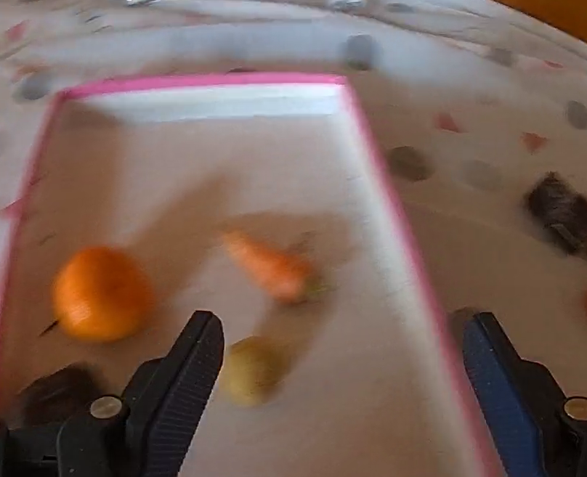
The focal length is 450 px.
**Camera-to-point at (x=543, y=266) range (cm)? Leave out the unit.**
24.3

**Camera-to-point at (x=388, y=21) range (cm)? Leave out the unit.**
38.8

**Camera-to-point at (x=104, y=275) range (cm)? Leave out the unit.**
16.7

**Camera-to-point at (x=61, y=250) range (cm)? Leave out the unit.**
20.8

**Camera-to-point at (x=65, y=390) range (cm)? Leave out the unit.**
14.8

